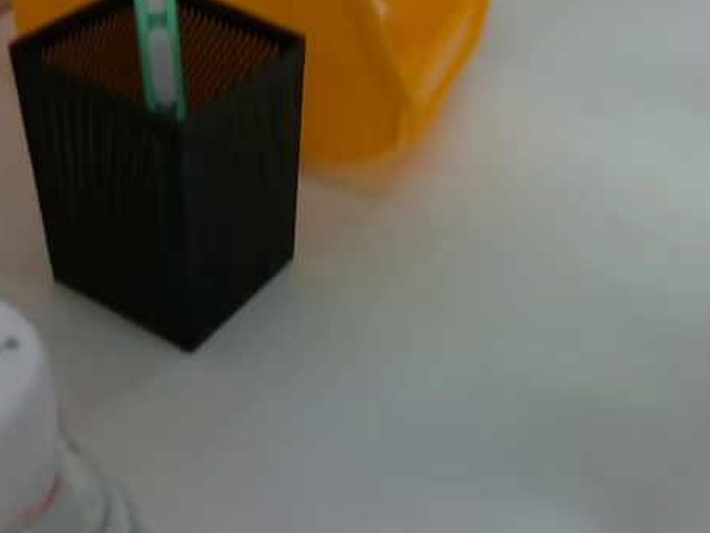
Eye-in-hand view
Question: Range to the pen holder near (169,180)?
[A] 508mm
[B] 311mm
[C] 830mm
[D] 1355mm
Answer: [B]

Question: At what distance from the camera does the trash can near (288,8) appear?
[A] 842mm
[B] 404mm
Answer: [B]

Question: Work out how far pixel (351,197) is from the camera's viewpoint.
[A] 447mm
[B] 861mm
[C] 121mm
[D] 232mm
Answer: [A]

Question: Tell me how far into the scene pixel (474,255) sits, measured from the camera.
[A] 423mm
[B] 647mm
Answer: [A]

